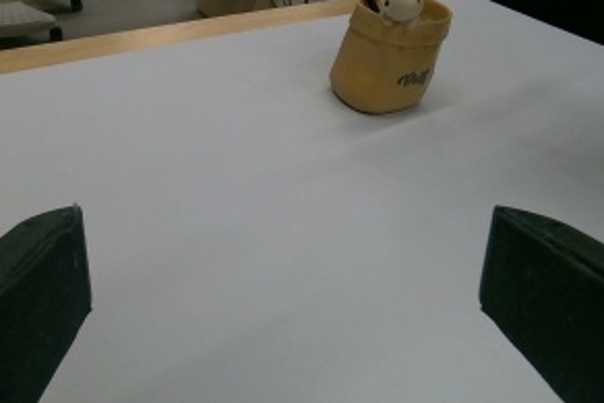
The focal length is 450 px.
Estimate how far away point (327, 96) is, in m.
0.395
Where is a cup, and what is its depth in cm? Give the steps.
Location: (391, 56)
Edge pixels: (346, 35), (433, 68)
Span in pixels = sqrt((433 - 346)^2 + (68 - 35)^2) = 93 px
Actual span: about 7.5 cm
Depth = focal length * actual span / span in pixels = 450 * 7.5 / 93 = 36.3 cm
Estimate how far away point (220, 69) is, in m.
0.419
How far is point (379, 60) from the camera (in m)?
0.346
